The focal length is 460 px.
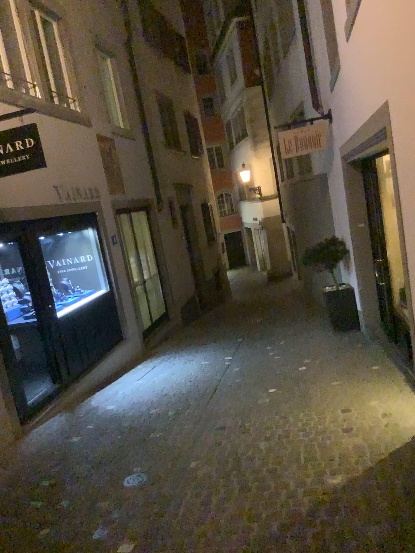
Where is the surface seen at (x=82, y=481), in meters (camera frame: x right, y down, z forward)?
(-0.91, 1.55, 3.38)

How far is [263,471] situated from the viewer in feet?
10.3

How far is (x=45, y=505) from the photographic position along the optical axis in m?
3.09

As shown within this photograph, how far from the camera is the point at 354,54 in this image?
11.6 feet

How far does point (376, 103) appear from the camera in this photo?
288cm

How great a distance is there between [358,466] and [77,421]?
2890 mm

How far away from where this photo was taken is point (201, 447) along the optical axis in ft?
12.2

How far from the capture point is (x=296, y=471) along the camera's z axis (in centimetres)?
304

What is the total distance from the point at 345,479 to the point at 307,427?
35.5 inches

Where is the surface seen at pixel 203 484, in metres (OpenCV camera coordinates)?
(-0.02, 1.44, 3.11)

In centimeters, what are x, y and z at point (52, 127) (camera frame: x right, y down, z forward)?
(-147, -136, 437)

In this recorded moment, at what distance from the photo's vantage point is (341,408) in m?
3.96

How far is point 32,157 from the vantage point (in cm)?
412

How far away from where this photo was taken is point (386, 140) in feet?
9.83

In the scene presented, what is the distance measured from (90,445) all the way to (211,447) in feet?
3.66
